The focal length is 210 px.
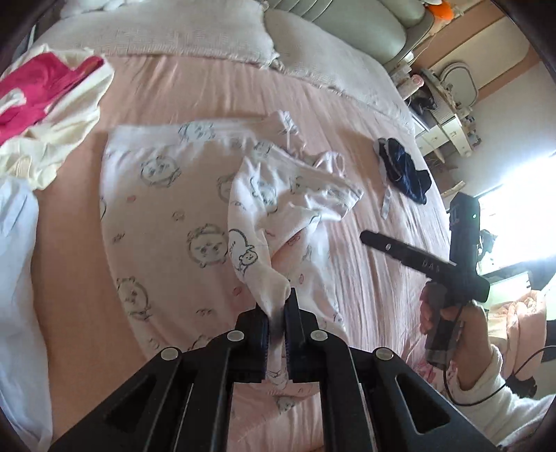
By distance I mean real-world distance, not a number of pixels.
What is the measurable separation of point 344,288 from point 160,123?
32.7 centimetres

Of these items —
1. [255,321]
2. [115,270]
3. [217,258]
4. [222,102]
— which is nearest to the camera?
[255,321]

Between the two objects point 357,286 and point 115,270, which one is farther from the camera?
point 357,286

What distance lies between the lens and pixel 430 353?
18.7cm

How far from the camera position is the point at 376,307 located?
0.298 m

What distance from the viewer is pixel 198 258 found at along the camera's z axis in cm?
19.5

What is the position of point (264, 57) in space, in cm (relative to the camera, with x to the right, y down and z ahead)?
(-2.3, -38.3, 33.8)

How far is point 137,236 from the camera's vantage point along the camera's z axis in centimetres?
17.2

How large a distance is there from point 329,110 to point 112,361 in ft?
1.865

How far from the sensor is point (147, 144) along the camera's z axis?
20.1cm

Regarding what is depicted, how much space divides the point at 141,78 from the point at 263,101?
218 millimetres

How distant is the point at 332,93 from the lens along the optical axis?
47.7 centimetres

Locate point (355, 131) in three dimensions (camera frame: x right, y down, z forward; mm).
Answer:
(192, -254, 443)

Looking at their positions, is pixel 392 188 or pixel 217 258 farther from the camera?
pixel 392 188

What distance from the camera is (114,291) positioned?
0.148 m

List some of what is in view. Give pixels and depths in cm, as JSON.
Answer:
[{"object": "pink cartoon-print garment", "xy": [166, 216], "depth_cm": 19.2}]

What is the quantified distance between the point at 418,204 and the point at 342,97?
0.370 m

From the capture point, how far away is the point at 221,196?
22.5 cm
